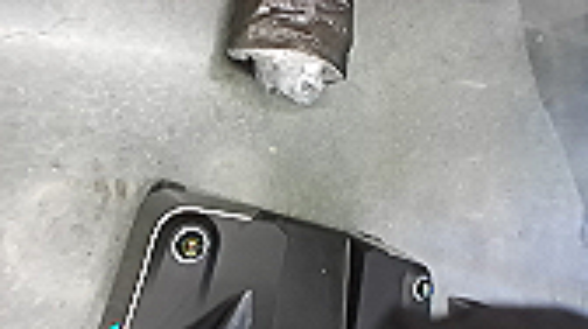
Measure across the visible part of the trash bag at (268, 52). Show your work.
True span ≈ 28.6 cm
Edge pixels: (225, 52), (348, 52)
Span in the image = 348 − 225 = 123 px
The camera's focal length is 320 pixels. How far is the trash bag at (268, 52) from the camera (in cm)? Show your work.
Distance from the camera = focal length × true span / span in the image = 320 × 28.6 / 123 = 74.4 cm
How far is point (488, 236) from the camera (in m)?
1.400
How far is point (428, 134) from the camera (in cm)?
120.3
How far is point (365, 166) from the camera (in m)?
1.056
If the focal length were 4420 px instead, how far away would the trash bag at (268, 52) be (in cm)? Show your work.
Distance from the camera = focal length × true span / span in the image = 4420 × 28.6 / 123 = 1027.7 cm
